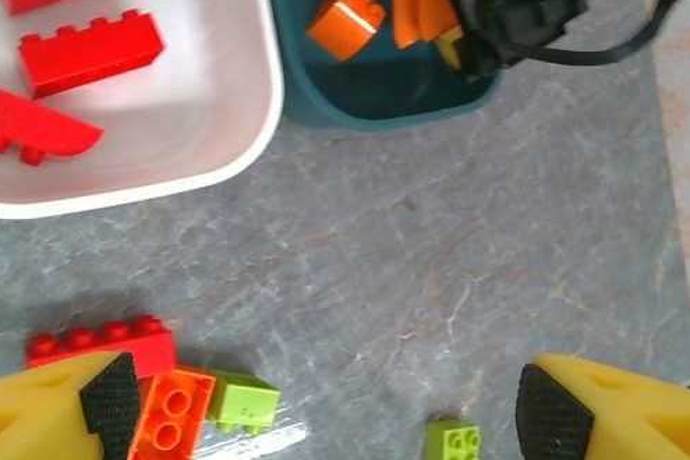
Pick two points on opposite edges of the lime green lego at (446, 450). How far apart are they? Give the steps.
Real span ≈ 3.6 cm
Endpoints: (427, 450), (478, 450)
Span in pixels = 478 - 427 = 51 px
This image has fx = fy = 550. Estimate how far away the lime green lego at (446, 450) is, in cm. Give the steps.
Depth = focal length * real span / span in pixels = 550 * 3.6 / 51 = 38.8 cm
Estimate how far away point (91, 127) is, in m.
0.251
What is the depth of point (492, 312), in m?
0.420
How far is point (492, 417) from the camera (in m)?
0.412
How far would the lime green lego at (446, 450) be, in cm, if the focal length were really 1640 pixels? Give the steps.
Depth = focal length * real span / span in pixels = 1640 * 3.6 / 51 = 115.8 cm
